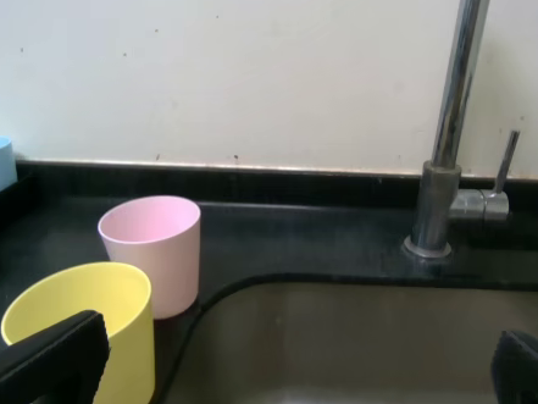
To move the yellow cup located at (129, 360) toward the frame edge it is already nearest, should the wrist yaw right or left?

right

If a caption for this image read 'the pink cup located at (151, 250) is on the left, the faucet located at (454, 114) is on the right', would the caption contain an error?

no

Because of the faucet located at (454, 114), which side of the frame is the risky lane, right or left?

right

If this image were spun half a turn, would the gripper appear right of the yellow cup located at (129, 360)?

no

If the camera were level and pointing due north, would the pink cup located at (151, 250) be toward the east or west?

west

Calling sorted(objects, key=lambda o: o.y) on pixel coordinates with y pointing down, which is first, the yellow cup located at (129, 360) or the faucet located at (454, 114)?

the faucet

